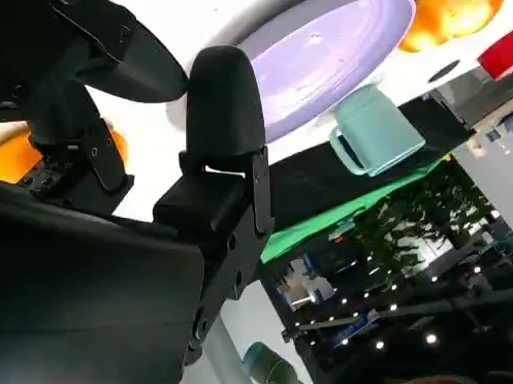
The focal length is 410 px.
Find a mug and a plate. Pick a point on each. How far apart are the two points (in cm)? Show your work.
Mug: pixel (376, 133), depth ≈ 48.0 cm
Plate: pixel (323, 50), depth ≈ 32.7 cm
Offset in the image plane ≈ 12.2 cm
Depth offset = 48.0 - 32.7 = 15.3 cm
Total distance = √(offset in the image plane² + depth offset²) = √(12.2² + 15.3²) = 19.6 cm
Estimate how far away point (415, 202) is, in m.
3.792
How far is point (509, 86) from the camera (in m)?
1.785
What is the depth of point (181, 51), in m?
0.236
